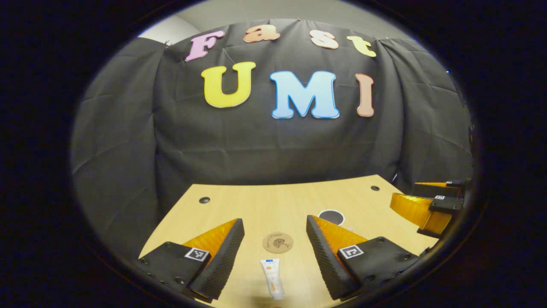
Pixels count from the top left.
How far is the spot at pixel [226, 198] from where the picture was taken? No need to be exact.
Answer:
Around 0.59 metres.
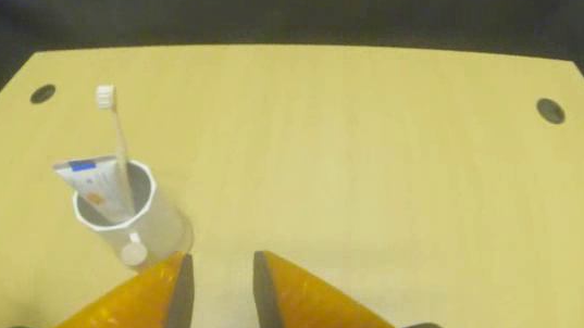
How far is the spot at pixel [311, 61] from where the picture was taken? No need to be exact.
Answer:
Around 0.54 metres.
